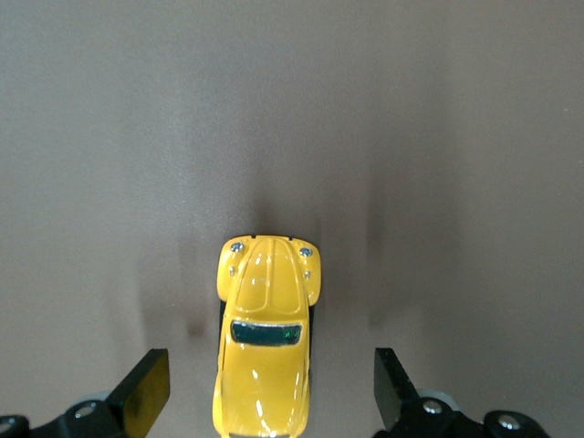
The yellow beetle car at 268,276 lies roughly 1.6 in from the fingertips.
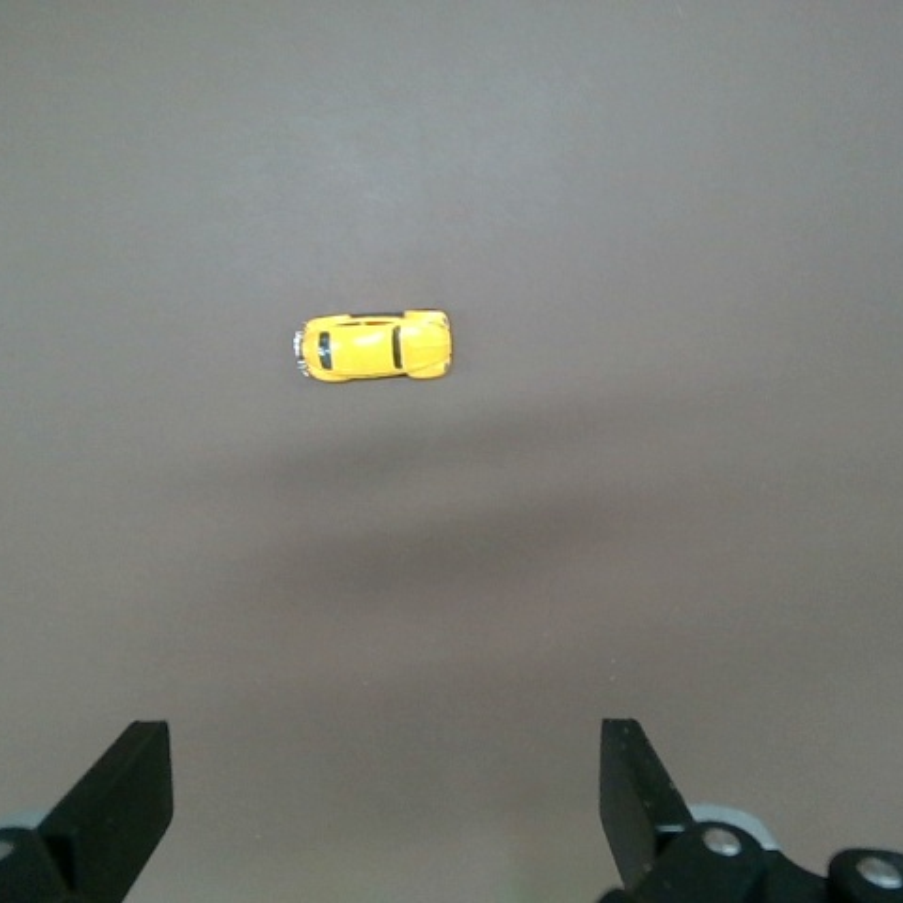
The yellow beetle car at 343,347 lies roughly 14.5 in from the fingertips.
